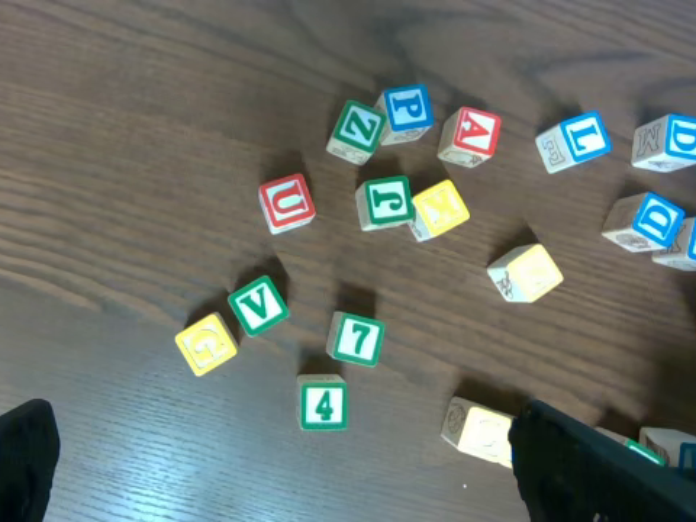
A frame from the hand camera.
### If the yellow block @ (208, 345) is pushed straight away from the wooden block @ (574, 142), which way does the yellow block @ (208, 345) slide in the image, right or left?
left

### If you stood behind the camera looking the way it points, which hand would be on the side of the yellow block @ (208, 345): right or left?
left

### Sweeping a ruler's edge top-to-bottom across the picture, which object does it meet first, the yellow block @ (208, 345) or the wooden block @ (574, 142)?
the wooden block

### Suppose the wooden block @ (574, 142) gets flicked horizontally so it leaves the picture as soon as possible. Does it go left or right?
right

